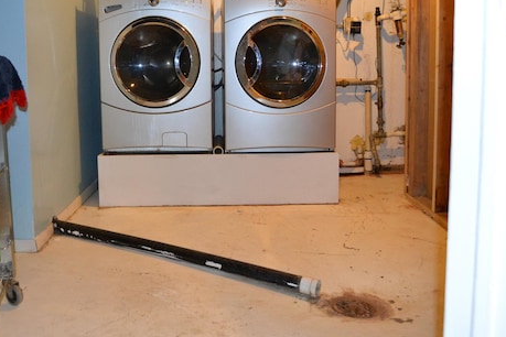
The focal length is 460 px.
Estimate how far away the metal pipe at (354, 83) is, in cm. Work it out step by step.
Edges: (335, 82), (377, 82)
Actual size ≈ 29.6 cm
Apparent size = 377 - 335 = 42 px
Depth = focal length · actual size / apparent size = 460 · 29.6 / 42 = 324.2 cm
